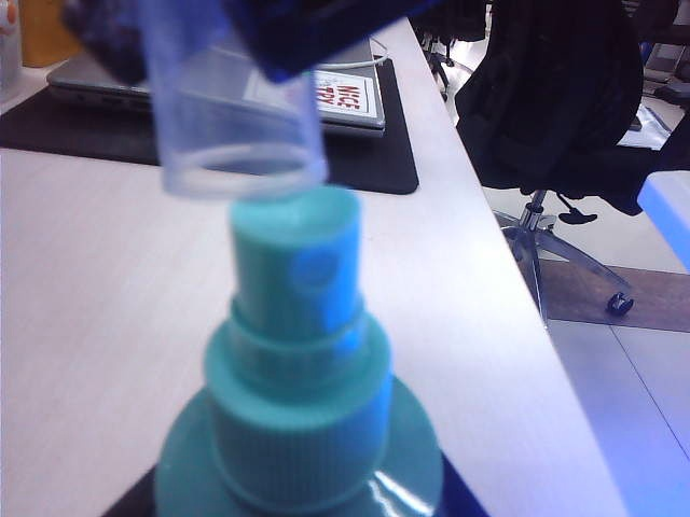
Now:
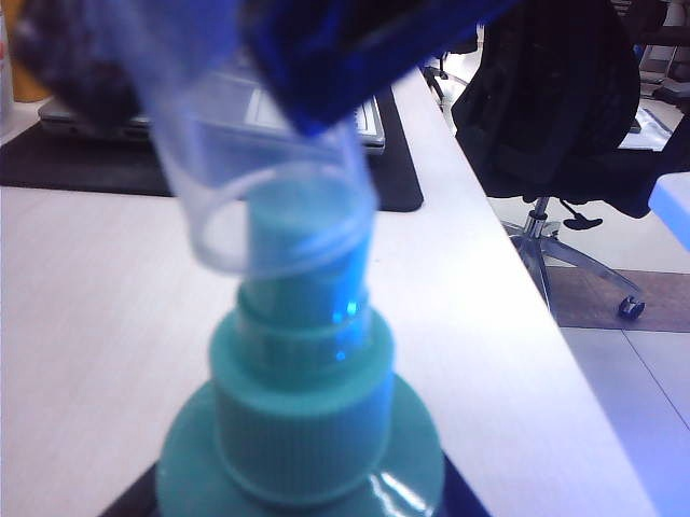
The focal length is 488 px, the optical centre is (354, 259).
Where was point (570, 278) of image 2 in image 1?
[563, 271]
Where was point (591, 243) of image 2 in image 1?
[585, 239]
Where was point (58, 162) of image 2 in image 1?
[65, 128]
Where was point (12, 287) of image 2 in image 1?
[19, 245]
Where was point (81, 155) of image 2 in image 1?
[87, 123]
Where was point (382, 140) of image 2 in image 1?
[382, 123]
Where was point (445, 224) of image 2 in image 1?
[439, 208]
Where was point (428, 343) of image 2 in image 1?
[415, 318]
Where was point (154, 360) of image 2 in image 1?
[155, 320]
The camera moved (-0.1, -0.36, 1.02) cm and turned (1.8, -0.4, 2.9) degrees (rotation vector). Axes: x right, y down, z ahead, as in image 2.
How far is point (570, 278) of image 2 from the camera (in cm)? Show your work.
Same point in image 1: (563, 271)
Lens distortion: small
Corrected for the turn = (563, 271) rotated by (-1.8, 0.4, -2.9) degrees = (568, 276)
Disparity in x = 568 - 570 = -2 px, too small to triangulate
Estimated depth ≈ 128.2 cm
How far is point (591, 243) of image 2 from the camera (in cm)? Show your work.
Same point in image 1: (585, 239)
Lens distortion: small
Corrected for the turn = (585, 239) rotated by (-1.8, 0.4, -2.9) degrees = (588, 243)
Disparity in x = 588 - 591 = -3 px, too small to triangulate
Estimated depth ≈ 141.6 cm
